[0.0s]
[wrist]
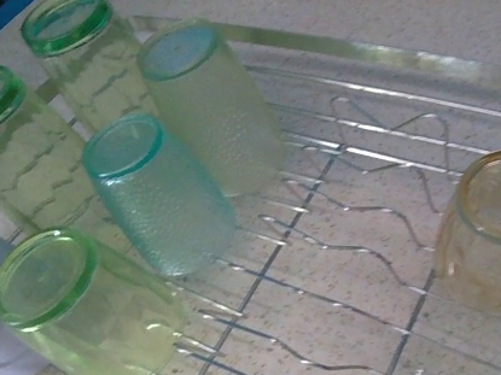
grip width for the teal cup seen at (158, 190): 0.065 m.
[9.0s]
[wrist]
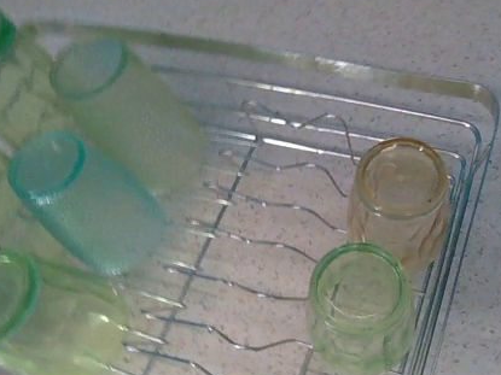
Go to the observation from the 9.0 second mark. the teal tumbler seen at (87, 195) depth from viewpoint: 0.307 m.
